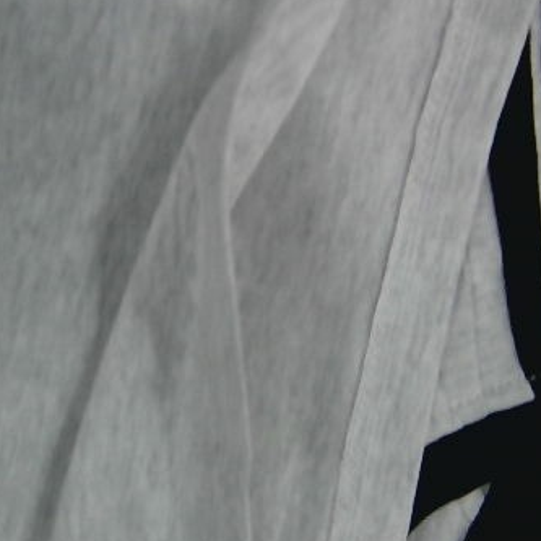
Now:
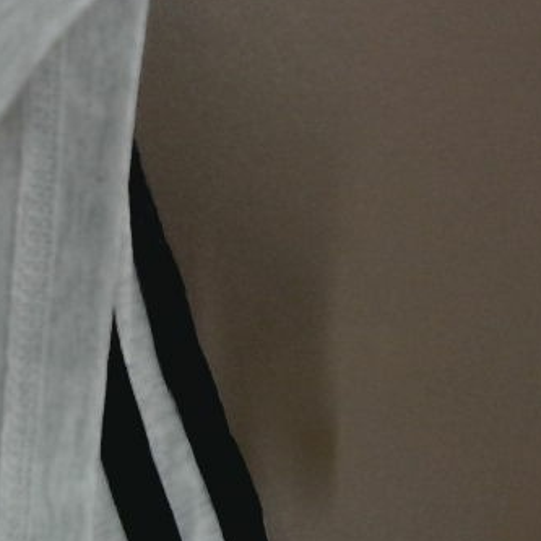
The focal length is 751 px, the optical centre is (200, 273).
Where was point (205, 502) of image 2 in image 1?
out of view
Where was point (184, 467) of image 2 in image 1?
out of view
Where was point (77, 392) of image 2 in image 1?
[482, 73]
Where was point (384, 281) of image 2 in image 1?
out of view
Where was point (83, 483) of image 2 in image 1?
[470, 158]
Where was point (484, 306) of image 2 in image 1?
out of view
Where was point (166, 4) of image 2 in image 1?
out of view
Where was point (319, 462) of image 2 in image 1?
out of view
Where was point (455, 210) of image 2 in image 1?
out of view
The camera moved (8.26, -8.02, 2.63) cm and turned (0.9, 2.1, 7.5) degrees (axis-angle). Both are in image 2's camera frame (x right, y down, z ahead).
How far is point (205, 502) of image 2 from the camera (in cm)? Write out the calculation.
In image 1: out of view, so can't triangulate
Depth ≈ 17.2 cm
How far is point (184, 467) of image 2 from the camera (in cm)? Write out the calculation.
In image 1: out of view, so can't triangulate
Depth ≈ 17.0 cm
